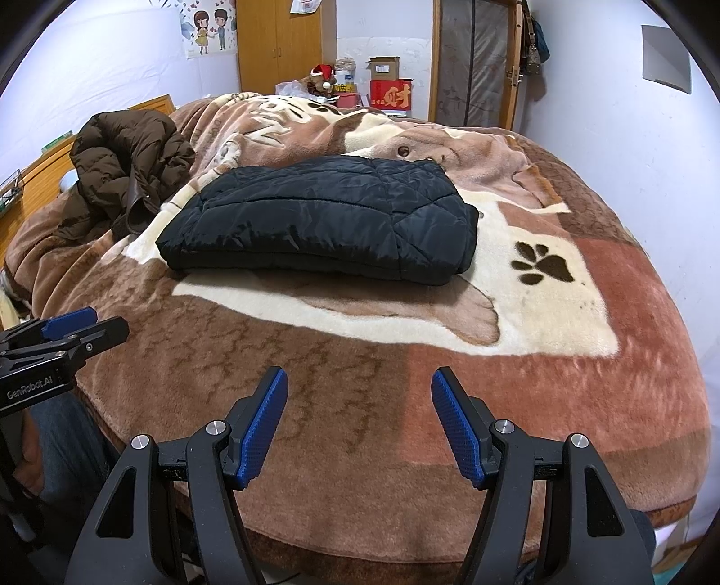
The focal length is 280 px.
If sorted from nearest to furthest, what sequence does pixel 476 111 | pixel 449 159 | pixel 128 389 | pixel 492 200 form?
pixel 128 389 < pixel 492 200 < pixel 449 159 < pixel 476 111

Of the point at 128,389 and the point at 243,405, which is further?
the point at 128,389

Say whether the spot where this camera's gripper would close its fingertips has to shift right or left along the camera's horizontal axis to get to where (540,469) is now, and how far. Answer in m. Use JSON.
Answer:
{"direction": "right", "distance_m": 0.054}

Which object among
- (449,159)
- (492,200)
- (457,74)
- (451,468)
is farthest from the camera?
(457,74)

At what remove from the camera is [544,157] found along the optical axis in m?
0.725

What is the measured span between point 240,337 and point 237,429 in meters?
0.278

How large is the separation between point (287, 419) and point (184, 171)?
762mm

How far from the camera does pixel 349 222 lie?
1.109ft

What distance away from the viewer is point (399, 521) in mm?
175

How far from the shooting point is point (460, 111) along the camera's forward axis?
93.05 inches

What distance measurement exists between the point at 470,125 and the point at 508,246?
9.703 feet

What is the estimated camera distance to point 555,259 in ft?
1.292

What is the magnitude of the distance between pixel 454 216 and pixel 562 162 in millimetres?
788

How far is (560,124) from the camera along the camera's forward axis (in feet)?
4.421

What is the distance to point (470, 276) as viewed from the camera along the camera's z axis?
0.394m

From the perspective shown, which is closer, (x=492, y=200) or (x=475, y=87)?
(x=492, y=200)

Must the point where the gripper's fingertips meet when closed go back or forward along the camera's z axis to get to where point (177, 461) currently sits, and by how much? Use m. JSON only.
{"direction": "back", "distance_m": 0.070}

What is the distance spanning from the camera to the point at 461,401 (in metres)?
0.088

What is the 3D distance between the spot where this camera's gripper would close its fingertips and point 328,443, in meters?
0.139

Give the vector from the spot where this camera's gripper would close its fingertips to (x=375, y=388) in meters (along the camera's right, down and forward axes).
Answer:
(0.016, 0.051, 0.143)

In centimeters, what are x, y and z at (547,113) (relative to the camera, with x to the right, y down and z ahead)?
(159.0, -158.9, 150.2)

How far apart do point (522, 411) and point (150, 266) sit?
2.086 ft

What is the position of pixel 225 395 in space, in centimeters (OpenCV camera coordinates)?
(-14.6, 10.2, 26.7)

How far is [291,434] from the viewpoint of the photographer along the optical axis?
0.770ft

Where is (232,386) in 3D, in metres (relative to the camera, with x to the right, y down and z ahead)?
(-0.140, 0.093, 0.275)

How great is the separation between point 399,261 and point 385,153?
1.471ft

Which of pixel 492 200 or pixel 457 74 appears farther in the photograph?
pixel 457 74
